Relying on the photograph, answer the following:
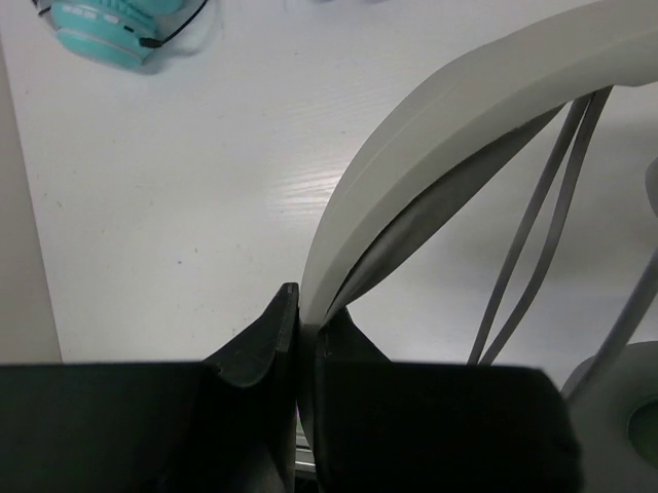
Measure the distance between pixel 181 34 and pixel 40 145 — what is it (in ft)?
0.77

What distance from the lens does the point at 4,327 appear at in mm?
456

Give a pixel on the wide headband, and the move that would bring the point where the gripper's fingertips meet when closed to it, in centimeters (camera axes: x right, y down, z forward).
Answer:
(452, 123), offset (3.0, -4.2, -7.0)

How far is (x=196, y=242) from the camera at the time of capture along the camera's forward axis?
1.345 ft

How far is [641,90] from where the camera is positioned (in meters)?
0.27

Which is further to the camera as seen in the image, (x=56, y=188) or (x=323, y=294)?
(x=56, y=188)

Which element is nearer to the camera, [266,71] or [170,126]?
[266,71]

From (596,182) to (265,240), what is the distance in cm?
27.0

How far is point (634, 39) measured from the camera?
0.219 feet

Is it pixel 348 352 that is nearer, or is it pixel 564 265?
pixel 348 352

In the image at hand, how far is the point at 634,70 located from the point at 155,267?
0.44 metres

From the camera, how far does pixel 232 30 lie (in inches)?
14.28

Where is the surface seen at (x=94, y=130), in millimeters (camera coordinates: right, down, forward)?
(-257, -131, 438)

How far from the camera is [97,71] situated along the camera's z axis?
42.5 centimetres

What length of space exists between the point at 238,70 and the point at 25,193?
0.32 m

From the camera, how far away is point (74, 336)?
497 mm

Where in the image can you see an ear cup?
(626, 401)

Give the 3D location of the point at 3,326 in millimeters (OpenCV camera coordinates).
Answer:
(-371, 87, 455)

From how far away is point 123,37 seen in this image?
344 mm
